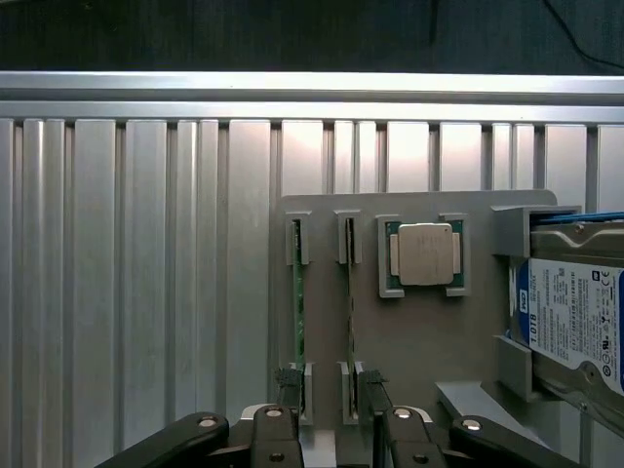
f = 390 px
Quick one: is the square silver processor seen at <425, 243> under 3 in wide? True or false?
true
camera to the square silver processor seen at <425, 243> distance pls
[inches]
10.5 in
